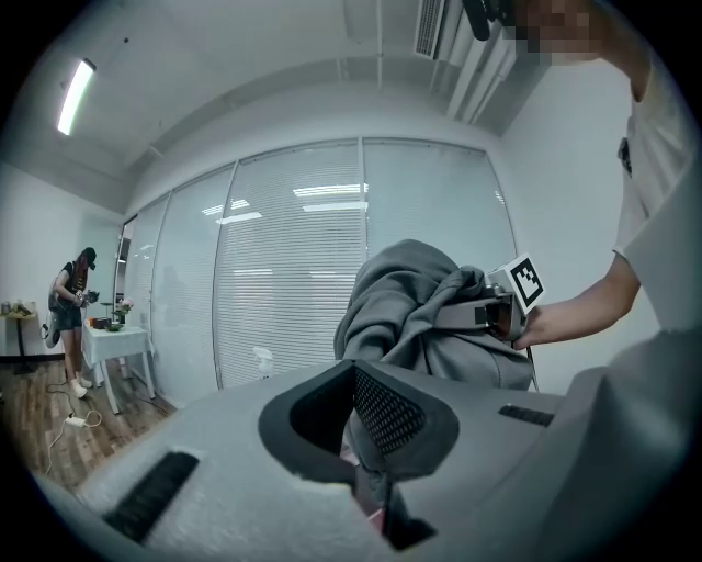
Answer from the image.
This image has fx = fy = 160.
Input: In this picture, how far from the camera is the point at 421,133?
Output: 40.2 in
Input: Say the depth of the point at 231,350.
Output: 36.7 in
Input: Let me know whether the point at 440,156 is farther from the camera than 76 in.
Output: no
Input: Check whether the distance from the camera to the point at 295,255 exceeds 30 in.
Output: yes
